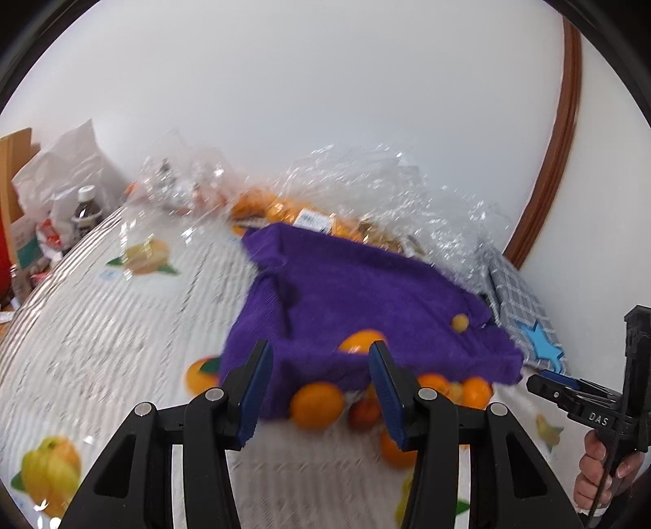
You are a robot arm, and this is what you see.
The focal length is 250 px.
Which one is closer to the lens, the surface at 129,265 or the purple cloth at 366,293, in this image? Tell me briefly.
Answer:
Going with the surface at 129,265.
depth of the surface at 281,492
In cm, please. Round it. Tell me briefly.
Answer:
Estimated at 11 cm.
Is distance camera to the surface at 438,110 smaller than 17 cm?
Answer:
no
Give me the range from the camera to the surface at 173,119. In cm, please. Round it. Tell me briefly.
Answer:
Somewhere near 35 cm.
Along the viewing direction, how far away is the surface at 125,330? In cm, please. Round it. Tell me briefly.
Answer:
It's 15 cm away.
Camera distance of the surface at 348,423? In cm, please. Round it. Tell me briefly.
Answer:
Depth: 16 cm.
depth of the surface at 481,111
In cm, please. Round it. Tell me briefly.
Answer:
It's 40 cm away.
